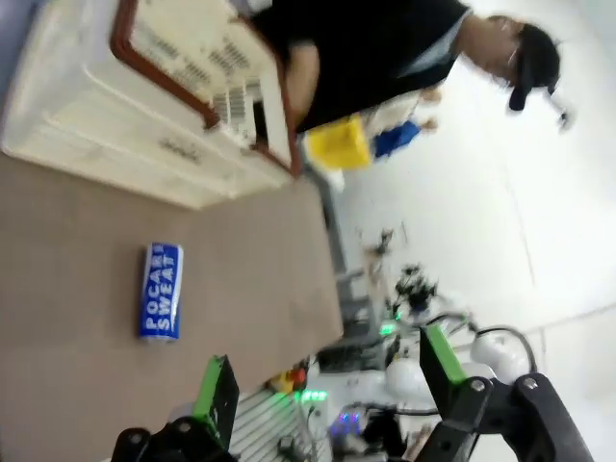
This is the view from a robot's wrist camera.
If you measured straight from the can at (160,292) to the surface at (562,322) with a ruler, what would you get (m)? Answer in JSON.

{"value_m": 4.44}

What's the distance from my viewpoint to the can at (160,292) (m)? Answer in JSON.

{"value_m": 0.41}

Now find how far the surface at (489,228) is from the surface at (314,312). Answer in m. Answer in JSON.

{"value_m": 3.40}

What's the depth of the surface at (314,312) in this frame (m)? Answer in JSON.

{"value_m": 1.19}

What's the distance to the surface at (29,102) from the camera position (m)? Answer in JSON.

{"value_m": 0.23}

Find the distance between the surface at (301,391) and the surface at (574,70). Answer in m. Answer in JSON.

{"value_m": 5.15}

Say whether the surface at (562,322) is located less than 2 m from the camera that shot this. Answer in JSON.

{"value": false}

